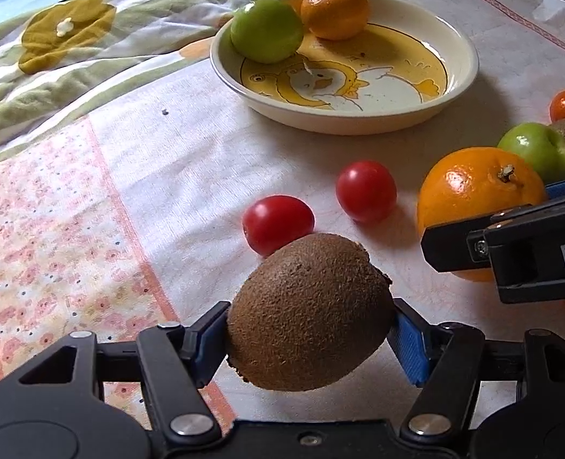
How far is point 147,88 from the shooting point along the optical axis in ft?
1.029

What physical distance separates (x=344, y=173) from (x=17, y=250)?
21.2 cm

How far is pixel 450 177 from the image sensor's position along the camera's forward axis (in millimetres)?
152

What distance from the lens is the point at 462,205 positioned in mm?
144

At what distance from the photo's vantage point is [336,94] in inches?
10.78

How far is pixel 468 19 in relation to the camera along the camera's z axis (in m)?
0.359

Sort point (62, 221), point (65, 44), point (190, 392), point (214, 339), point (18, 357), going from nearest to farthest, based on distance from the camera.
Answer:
point (190, 392) < point (214, 339) < point (18, 357) < point (62, 221) < point (65, 44)

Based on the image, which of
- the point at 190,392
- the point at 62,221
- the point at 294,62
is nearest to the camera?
the point at 190,392

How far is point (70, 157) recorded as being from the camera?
0.270 m

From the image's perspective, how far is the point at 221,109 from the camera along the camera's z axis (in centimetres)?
28.3

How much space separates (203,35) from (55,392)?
76.6 cm

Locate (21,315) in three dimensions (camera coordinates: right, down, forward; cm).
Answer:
(-15.2, 5.0, 19.5)

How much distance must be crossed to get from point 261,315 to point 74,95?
0.693 metres

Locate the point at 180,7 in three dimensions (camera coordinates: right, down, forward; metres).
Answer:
(-0.216, -0.450, 0.716)

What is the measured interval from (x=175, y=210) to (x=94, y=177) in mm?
75

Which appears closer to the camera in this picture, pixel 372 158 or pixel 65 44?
pixel 372 158

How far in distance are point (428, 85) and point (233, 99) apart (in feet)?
0.484

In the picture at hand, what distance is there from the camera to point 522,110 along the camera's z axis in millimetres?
265

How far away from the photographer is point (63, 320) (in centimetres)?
19.2

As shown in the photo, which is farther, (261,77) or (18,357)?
(261,77)

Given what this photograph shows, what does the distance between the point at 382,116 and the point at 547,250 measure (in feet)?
0.514

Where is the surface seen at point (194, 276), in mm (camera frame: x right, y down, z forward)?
(-46, 24, 204)

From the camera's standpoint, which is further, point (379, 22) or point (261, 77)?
point (379, 22)
